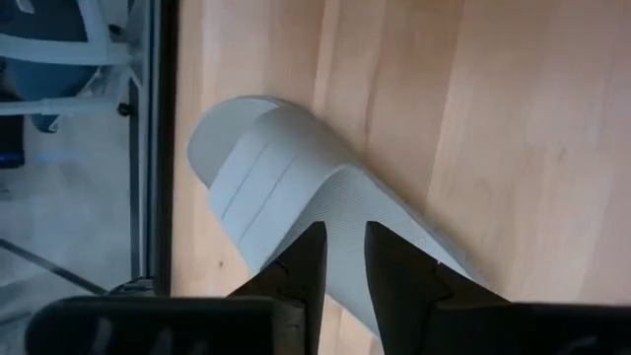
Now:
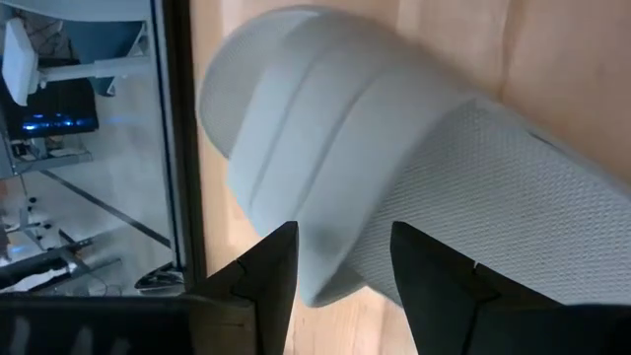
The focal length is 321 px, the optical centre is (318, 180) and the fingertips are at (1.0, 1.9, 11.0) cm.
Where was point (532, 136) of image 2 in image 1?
[381, 190]
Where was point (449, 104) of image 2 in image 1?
[338, 166]
